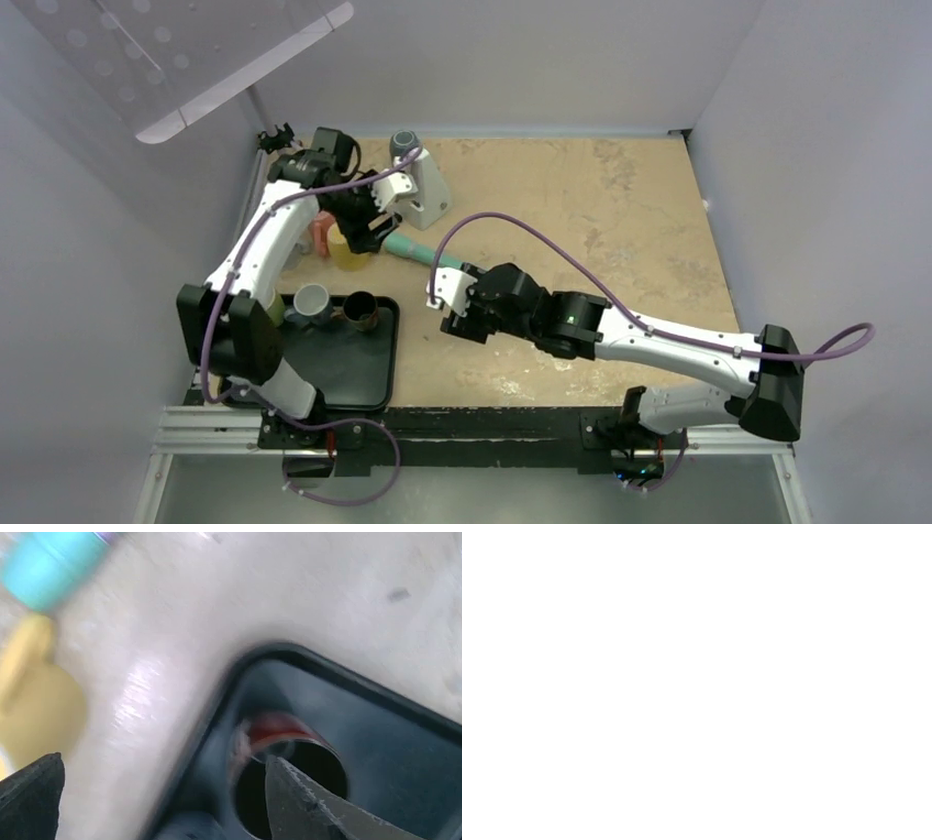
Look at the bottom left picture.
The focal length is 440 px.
[request] Along the approach direction, how far is the black tray at pixel (415, 752) past the fingertips in centimeters?
[reply] About 10.1 centimetres
[request] Would the gripper have to move left or right to meet the black tray at pixel (415, 752)?
[reply] Right
